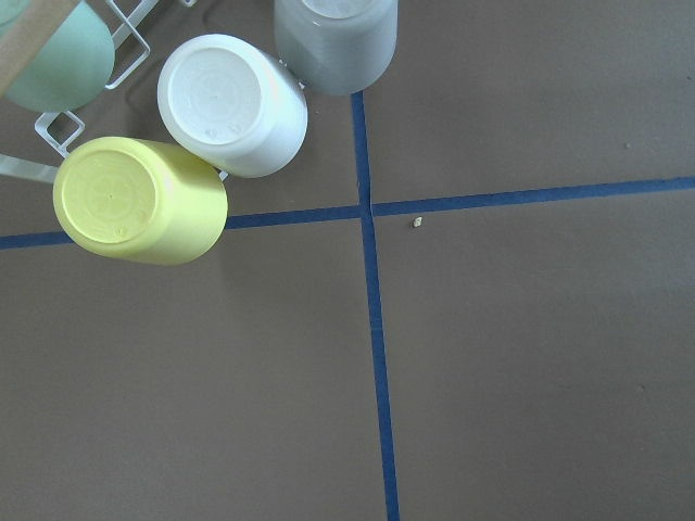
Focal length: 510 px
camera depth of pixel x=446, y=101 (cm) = 39
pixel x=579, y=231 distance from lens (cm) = 39
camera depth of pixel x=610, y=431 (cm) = 40
